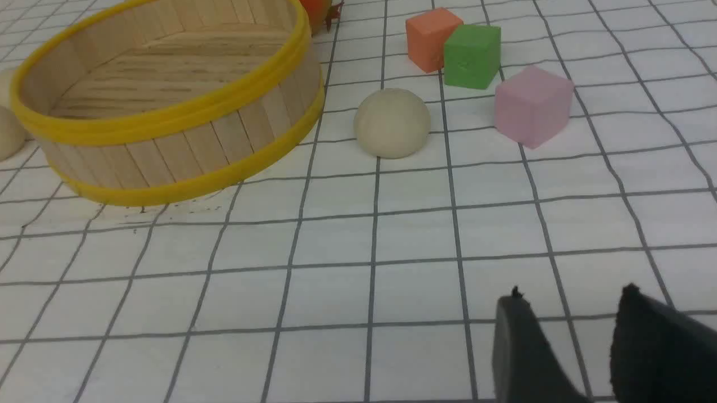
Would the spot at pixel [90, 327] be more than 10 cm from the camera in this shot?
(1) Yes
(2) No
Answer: (1) Yes
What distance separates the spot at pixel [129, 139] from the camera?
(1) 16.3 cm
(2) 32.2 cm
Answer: (2) 32.2 cm
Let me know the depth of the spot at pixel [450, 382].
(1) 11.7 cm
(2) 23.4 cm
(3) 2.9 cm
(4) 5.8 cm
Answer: (2) 23.4 cm
